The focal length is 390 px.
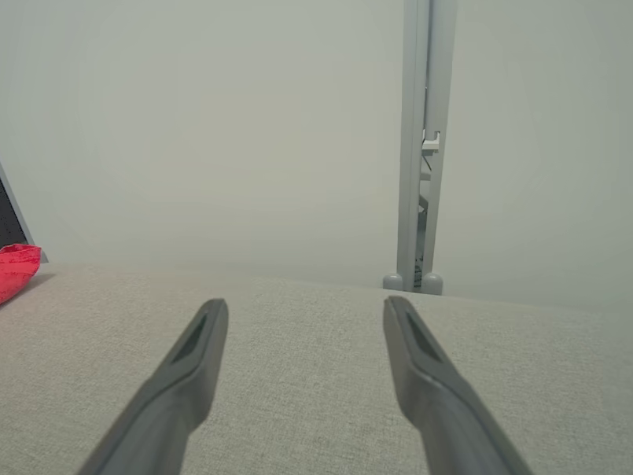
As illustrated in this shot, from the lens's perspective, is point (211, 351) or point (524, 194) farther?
point (524, 194)

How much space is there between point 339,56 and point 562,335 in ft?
1.702

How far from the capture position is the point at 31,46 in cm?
80.3

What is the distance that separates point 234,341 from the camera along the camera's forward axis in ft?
1.206

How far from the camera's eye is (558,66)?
58.1 cm

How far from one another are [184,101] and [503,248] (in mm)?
652

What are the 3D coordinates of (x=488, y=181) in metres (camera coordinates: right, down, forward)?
(0.286, -0.092, 0.669)

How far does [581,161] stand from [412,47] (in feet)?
1.024

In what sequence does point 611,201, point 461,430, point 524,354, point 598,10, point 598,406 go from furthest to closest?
point 611,201 > point 598,10 > point 524,354 > point 598,406 > point 461,430

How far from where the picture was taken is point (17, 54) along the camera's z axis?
0.819m

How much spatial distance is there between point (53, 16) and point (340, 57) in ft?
1.901

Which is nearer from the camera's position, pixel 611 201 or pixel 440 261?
pixel 611 201

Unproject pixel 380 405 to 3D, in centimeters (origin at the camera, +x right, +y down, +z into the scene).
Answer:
(4.8, 12.7, 28.5)

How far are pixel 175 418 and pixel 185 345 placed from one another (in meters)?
0.020

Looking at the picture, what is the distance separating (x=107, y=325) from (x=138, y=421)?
1.334 ft

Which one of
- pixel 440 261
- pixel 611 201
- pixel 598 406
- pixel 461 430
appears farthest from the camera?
pixel 440 261

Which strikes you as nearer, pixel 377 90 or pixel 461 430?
pixel 461 430

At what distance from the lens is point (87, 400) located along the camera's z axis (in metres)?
0.304

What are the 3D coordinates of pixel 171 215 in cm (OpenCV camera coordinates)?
(-32.8, -4.8, 87.3)

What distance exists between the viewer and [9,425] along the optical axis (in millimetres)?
285

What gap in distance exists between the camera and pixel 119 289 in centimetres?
50.4

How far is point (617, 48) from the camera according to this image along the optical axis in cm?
55.1

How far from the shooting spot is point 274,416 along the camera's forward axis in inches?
10.99
